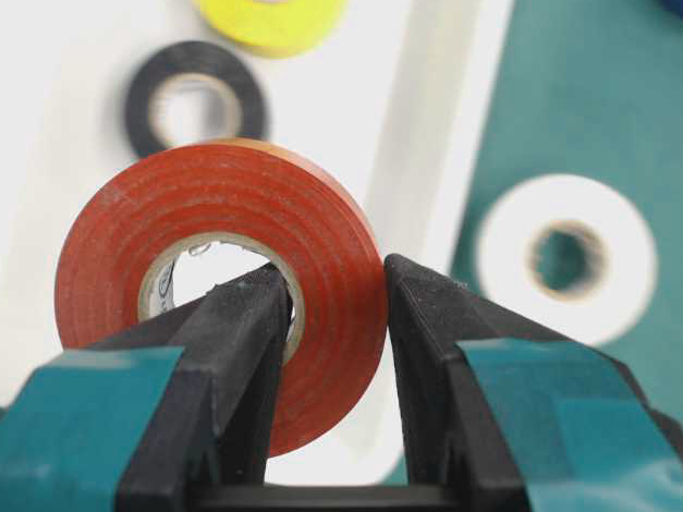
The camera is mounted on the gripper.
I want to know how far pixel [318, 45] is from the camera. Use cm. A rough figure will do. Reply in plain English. The distance from the camera to pixel [318, 45] is 33 cm.
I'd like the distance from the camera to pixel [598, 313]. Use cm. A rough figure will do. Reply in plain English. From the lens, pixel [598, 313] is about 31 cm away.
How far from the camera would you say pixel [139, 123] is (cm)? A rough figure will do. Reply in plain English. Pixel [139, 123] appears at a camera distance of 31 cm.
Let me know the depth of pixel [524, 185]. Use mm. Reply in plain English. The z-distance from the camera to pixel [524, 185] is 313 mm.
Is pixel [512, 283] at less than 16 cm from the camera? No
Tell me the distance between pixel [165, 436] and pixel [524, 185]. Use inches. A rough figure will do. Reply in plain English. The distance of pixel [165, 436] from pixel [524, 185] is about 10 in.
